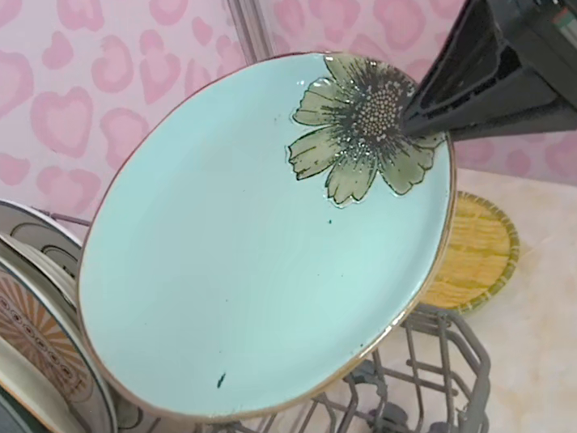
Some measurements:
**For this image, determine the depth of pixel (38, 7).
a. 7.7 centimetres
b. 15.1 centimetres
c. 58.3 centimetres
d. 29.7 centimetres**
c. 58.3 centimetres

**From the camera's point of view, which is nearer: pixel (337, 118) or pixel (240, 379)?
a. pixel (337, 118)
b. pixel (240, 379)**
b. pixel (240, 379)

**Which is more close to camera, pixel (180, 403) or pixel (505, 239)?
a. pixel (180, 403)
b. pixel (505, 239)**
a. pixel (180, 403)

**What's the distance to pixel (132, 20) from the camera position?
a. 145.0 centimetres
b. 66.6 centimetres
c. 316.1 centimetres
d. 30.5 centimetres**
b. 66.6 centimetres

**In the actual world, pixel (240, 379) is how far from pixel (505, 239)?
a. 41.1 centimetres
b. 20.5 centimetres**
a. 41.1 centimetres

